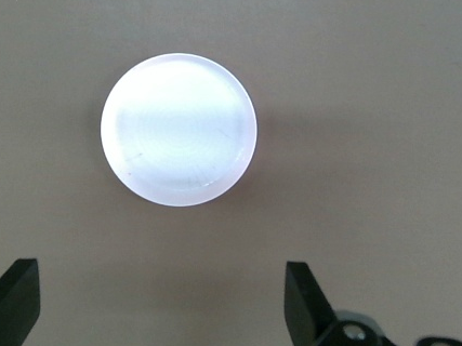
Operator: Can you tell me the distance from the gripper's fingers to the white disc located at (177, 125), in centimetres? A rough figure will do.
Robot: 35 cm
